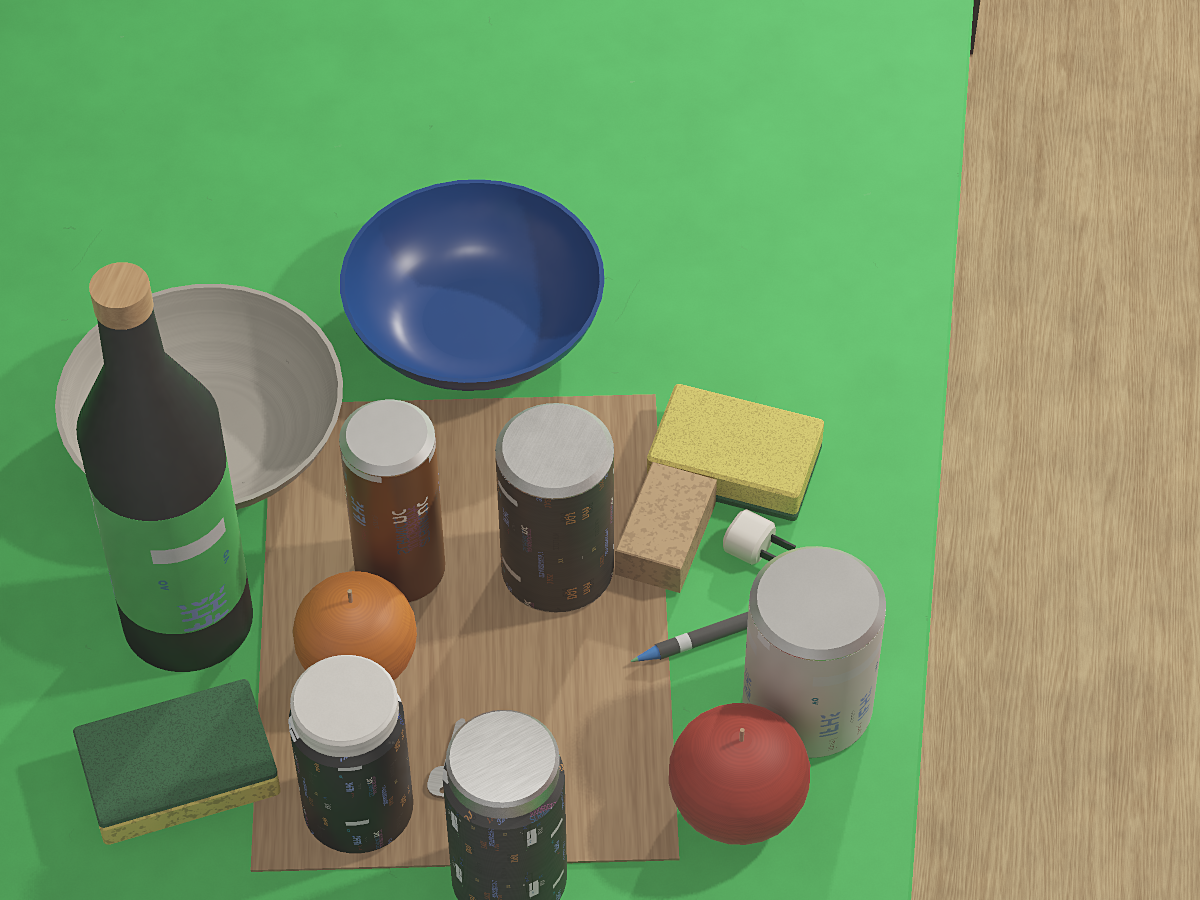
The distance separating the box near (665, 527) and pixel (143, 333) is roughly 0.37 m.
Between the charger near (752, 538) and pixel (143, 333), the nearer to the camera turns out to be pixel (143, 333).
The sponge near (176, 761) is at a depth of 1.64 m.
The sponge near (176, 761) and the charger near (752, 538) are 0.36 m apart.
From the lens, the bowl near (472, 284) is about 1.87 m away.
Measured from the camera, pixel (896, 506) is 1.78 m away.
The distance from the camera to the box near (665, 527) comes out to 1.74 m.
